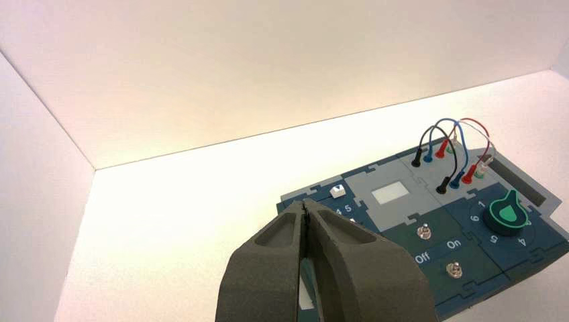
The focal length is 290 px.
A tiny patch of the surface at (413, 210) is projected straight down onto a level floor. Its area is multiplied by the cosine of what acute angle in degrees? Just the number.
0

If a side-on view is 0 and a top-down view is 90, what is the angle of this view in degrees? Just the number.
47

